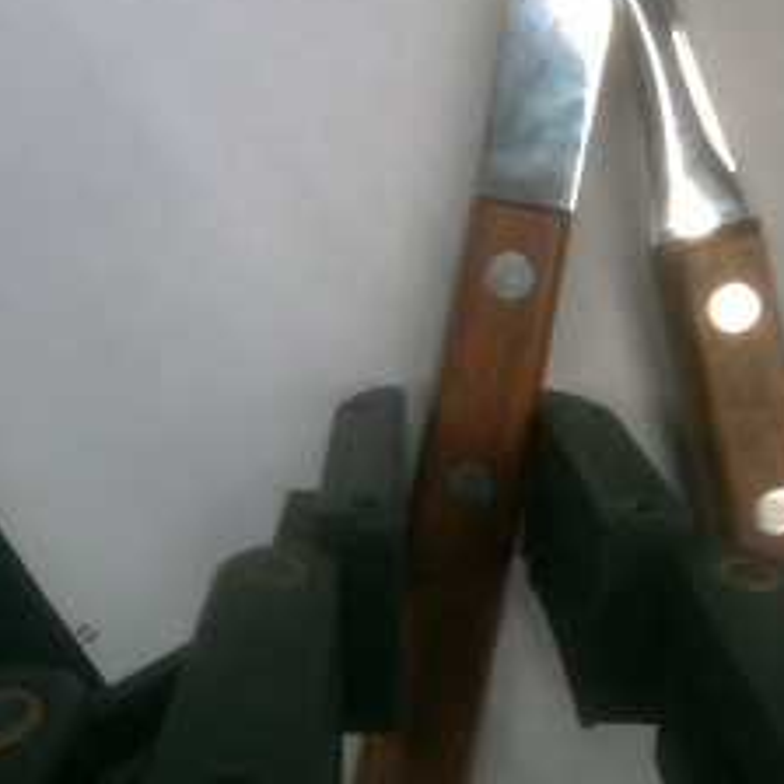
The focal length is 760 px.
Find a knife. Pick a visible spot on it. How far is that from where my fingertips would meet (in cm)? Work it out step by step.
Where the fingertips would meet: pixel (458, 440), depth: about 11.2 cm
Knife: pixel (411, 775), depth: about 8.2 cm
Forward = object depth - fingertip depth = 8.2 - 11.2 = -3.0 cm
Right of the fingertips: about -0.7 cm
Down from the fingertips: about 3.4 cm
Straight-line distance = sqrt(forward^2 + right^2 + down^2) = sqrt((-3.0)^2 + (-0.7)^2 + 3.4^2) = 4.6 cm
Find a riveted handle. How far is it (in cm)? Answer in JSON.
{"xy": [761, 505], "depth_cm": 9.1}
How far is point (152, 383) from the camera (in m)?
0.112
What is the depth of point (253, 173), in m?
0.110
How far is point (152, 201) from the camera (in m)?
0.111
